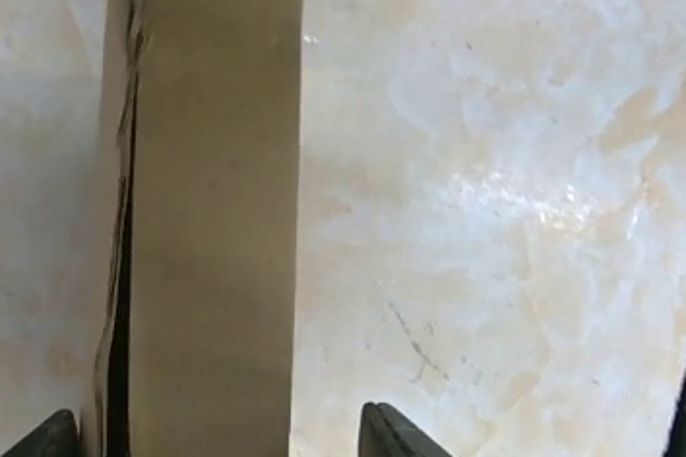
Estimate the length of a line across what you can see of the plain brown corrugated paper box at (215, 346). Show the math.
Real size: about 3.3 cm
Edges: (100, 343), (291, 348)
Apparent size = sqrt((291 - 100)^2 + (348 - 343)^2) = 191 px
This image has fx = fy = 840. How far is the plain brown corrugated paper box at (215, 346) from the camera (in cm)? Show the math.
Distance = focal length * real size / apparent size = 840 * 3.3 / 191 = 14.5 cm
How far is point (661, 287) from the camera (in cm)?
29.4
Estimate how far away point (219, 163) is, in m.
0.14
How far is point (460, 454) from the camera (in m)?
0.29
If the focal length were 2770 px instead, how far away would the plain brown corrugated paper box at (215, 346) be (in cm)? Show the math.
Distance = focal length * real size / apparent size = 2770 * 3.3 / 191 = 47.9 cm
